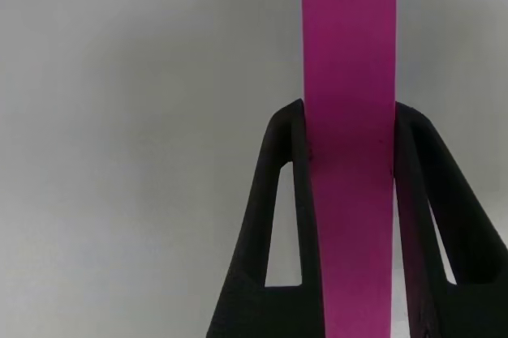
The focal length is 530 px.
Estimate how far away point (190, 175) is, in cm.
15.0
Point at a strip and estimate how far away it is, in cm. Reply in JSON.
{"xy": [348, 16], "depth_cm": 10.6}
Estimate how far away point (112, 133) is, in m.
0.148
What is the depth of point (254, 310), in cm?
7.6
